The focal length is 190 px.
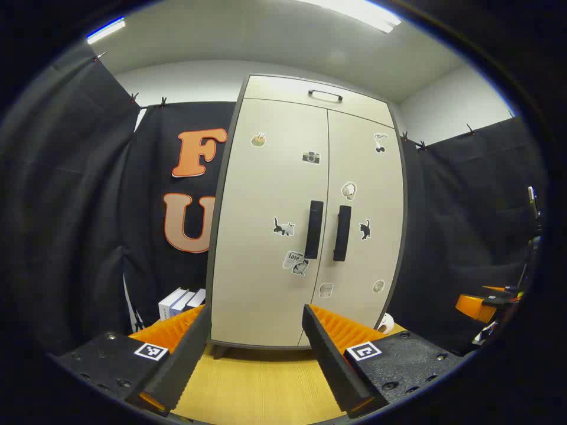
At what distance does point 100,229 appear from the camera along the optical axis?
55.4cm

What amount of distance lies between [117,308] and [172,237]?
23.86 inches

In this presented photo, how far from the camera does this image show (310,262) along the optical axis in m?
0.457

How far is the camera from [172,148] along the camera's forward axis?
2.676 feet

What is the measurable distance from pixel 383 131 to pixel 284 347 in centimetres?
83.2

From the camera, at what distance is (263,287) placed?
0.437 metres

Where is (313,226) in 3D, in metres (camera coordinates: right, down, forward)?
(0.070, 0.038, 0.433)

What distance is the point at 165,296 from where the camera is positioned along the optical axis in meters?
0.802

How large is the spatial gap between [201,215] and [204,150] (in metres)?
0.378

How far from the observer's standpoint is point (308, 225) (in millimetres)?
460

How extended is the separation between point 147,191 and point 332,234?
89.3 centimetres

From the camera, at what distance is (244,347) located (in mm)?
415

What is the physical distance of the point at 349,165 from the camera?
48.8cm

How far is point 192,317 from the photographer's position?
110 millimetres

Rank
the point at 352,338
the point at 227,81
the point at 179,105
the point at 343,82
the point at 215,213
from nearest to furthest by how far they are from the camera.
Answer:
1. the point at 352,338
2. the point at 215,213
3. the point at 179,105
4. the point at 227,81
5. the point at 343,82

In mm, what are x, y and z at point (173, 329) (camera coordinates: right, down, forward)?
(-68, 88, 86)

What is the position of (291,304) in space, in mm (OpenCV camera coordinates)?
(28, 274, 446)

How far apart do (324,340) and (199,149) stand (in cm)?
98.3

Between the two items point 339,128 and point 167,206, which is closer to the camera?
point 339,128

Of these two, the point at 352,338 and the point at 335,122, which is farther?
the point at 335,122

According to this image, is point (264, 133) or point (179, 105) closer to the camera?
point (264, 133)

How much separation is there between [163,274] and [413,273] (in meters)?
1.482

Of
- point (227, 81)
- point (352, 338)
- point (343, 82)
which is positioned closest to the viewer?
point (352, 338)
